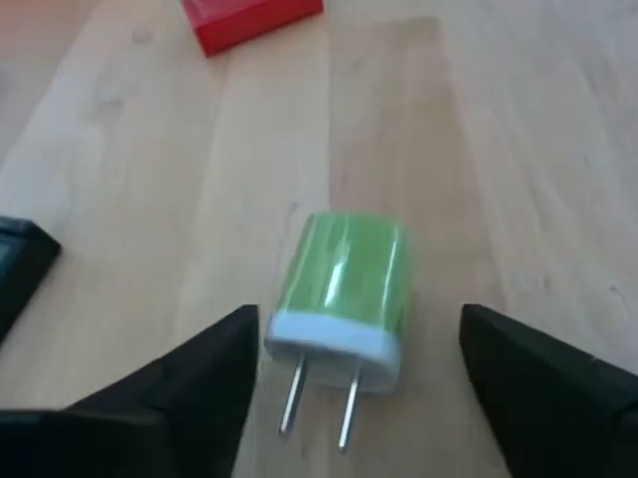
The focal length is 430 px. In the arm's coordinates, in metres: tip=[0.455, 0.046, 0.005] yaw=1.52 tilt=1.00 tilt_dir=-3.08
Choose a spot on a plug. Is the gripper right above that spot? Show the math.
Plug: at (342, 299)
Where the gripper would land: (358, 319)
Error right in the image ≈ -0.001 m
Error up in the image ≈ -0.006 m (as if seen from straight overhead; perspective puts the point's pixel above the landing spot)
Image right, in the arm's axes = (cos(yaw), sin(yaw)) = (cos(1.52), sin(1.52)) = (0.051, 0.999)
Image up, in the arm's axes = (-sin(yaw), cos(yaw)) = (-0.999, 0.051)
Move = error right × image right + error up × image up = -0.001 × (0.051, 0.999) + (-0.006) × (-0.999, 0.051) = (0.006, -0.001) m
New position = tip + move = (0.455, 0.046) + (0.006, -0.001) = (0.461, 0.045) m
Length of the move = √(0.006² + (-0.001)²) = 0.006 m
Lined up (within 0.02 m)? 0.006 < 0.02, so yes
